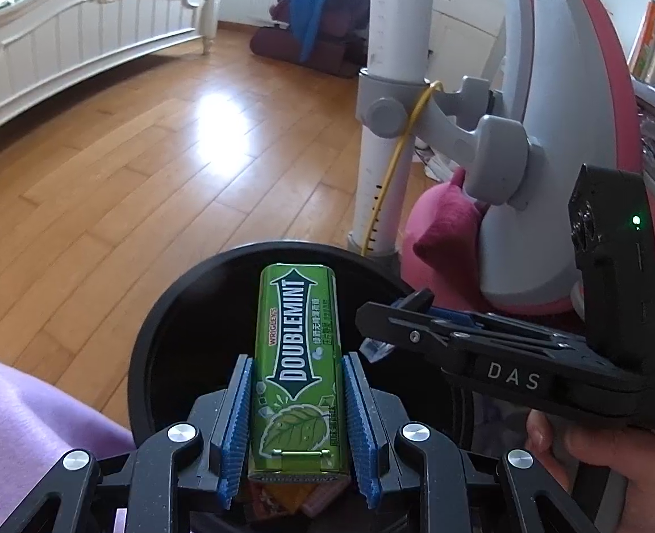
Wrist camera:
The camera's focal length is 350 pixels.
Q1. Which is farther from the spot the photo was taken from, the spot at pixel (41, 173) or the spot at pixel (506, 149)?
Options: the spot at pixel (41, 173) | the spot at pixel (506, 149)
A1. the spot at pixel (41, 173)

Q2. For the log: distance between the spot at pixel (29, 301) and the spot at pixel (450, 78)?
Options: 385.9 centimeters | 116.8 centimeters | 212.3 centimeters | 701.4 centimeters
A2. 212.3 centimeters

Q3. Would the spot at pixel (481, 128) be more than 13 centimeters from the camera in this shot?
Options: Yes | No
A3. Yes

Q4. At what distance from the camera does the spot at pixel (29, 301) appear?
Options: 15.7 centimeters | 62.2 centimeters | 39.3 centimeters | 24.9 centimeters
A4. 62.2 centimeters

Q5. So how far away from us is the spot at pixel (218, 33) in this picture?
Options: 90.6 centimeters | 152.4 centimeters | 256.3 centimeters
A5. 256.3 centimeters

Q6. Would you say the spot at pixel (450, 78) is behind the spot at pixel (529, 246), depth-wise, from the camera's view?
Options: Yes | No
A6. Yes

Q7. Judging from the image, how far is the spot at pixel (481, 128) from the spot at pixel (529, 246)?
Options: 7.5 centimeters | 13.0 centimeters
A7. 13.0 centimeters

